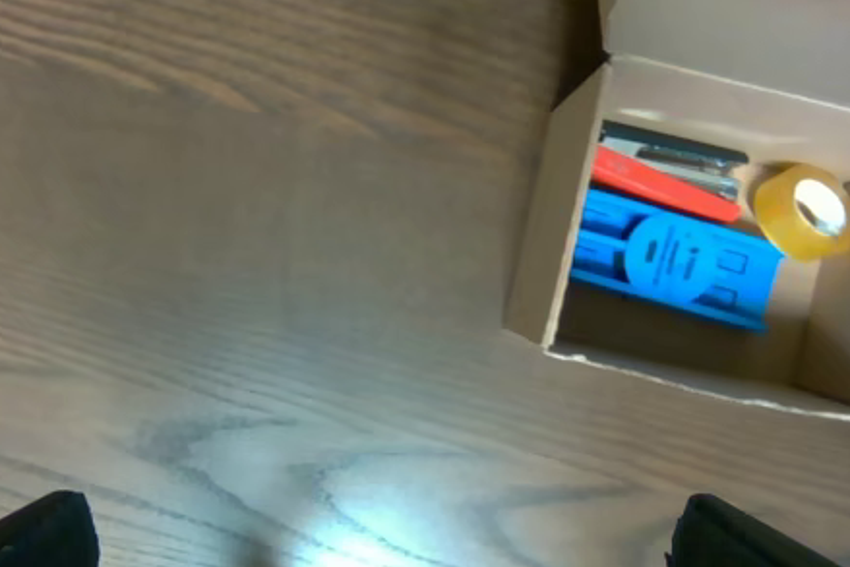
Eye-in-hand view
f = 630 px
> Is the blue magnetic whiteboard duster found on the right side of the jaws from the camera's view?
yep
> Should you shift left or right to be lined up with the yellow tape roll?
right
> how far till the fingertips are even with the yellow tape roll
I need it in millimeters.
283 millimetres
> What's the distance to the blue magnetic whiteboard duster from the camera position in millimeters?
358 millimetres
